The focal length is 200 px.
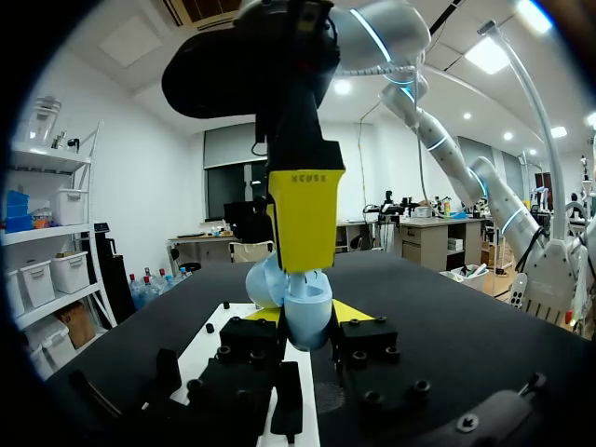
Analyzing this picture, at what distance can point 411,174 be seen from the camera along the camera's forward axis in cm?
270.5

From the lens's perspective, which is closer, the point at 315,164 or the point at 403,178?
the point at 315,164

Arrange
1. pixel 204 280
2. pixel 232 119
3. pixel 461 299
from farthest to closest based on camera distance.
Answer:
pixel 232 119, pixel 204 280, pixel 461 299

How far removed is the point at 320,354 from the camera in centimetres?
19.4

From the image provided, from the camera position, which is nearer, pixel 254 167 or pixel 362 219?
pixel 362 219

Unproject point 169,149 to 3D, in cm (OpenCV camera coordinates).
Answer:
(-199.0, -112.3, 214.9)

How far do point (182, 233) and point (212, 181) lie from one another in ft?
3.187

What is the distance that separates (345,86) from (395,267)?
2.377m

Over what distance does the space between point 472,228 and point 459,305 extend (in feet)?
6.482

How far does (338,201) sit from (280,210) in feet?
9.263

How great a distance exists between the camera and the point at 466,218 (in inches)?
63.67

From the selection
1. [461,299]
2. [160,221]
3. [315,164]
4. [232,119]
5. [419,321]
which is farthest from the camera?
[232,119]

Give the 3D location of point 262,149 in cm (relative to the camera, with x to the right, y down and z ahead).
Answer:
(-69.6, -120.7, 281.9)

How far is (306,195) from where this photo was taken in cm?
6.5

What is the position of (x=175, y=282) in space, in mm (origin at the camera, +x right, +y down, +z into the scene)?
(-1157, 486, 1395)

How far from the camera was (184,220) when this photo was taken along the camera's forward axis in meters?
2.597

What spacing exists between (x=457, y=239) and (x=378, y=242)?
1.073m

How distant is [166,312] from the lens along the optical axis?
0.925ft

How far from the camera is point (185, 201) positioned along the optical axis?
2.636 m

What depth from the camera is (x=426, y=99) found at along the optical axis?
189.7cm

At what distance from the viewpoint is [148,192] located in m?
1.782

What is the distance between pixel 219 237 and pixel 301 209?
2.307 metres
